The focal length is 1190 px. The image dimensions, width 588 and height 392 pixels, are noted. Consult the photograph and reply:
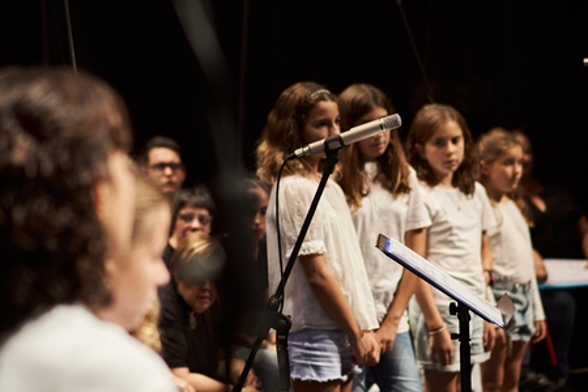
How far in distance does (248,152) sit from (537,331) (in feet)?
6.08

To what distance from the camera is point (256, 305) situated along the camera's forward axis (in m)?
2.70

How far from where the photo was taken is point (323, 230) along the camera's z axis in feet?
13.0

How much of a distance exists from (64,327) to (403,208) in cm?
330

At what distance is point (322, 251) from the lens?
3.87 m

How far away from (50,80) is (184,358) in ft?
10.6

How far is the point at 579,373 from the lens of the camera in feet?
24.0

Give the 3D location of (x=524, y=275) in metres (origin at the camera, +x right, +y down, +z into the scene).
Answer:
(1.12, 0.38, 5.80)

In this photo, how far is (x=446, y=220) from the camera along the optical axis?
196 inches

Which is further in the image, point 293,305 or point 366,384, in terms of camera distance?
point 366,384

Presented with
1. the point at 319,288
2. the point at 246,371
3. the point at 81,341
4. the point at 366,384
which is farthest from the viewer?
the point at 366,384

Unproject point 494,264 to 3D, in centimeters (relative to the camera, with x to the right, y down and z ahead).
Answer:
(97, 33, 579)

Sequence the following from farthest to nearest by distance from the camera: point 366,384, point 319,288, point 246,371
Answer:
point 366,384 > point 319,288 > point 246,371

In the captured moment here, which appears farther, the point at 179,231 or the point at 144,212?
the point at 179,231

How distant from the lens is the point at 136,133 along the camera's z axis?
764cm

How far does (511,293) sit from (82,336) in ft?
15.3

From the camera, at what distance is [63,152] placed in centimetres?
136

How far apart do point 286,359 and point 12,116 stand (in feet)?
7.25

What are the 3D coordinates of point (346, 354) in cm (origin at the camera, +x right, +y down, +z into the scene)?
(18, 54, 405)

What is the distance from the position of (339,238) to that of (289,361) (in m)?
0.46

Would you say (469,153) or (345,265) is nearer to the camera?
(345,265)

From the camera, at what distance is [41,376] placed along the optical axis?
129 centimetres

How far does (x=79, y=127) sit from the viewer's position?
1376 mm
